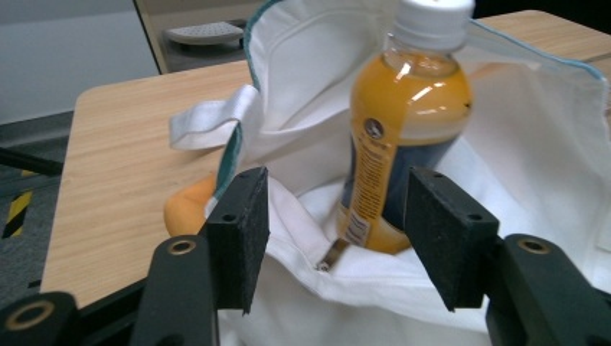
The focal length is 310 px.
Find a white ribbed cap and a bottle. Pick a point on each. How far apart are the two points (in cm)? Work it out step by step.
White ribbed cap: pixel (431, 20), depth ≈ 12.1 cm
Bottle: pixel (409, 97), depth ≈ 13.8 cm
Gap in the image plane ≈ 2.6 cm
Depth gap = 13.8 - 12.1 = 1.7 cm
Straight-line distance = √(gap in the image plane² + depth gap²) = √(2.6² + 1.7²) = 3.1 cm
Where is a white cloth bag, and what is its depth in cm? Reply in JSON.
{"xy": [526, 160], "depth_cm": 23.9}
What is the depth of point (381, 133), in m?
0.149
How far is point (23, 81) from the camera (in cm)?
114.3
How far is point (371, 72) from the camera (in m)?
0.148
